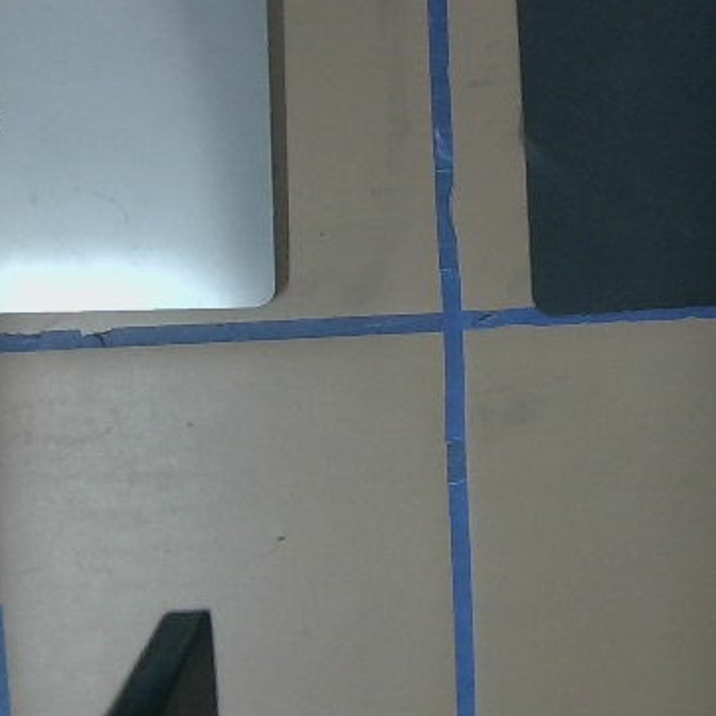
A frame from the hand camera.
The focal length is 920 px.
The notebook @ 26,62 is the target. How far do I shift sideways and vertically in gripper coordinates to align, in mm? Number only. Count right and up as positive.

-208, 139

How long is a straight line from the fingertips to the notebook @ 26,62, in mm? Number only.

401

